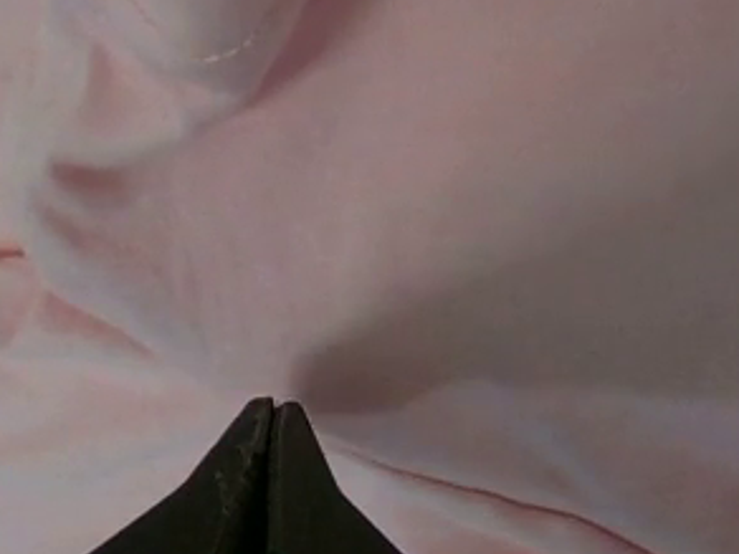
From the camera, how far is the surface at column 180, row 36?
Approx. 0.130 m
Checking: how far is the surface at column 244, row 198 from the surface at column 180, row 36?
Approx. 0.027 m
How do the surface at column 18, row 426 and the surface at column 62, row 56 compare, which is closer to the camera?
The surface at column 62, row 56
What's the depth of the surface at column 456, row 175 in this frame?
Approx. 0.132 m
Which is closest to the camera between the surface at column 259, row 365 and the surface at column 312, row 484?
The surface at column 312, row 484
Using depth, how far is the surface at column 259, row 365 from the surface at column 18, row 426?
Approx. 0.067 m
Depth of the surface at column 244, row 198 from the viewer?
Approx. 0.147 m
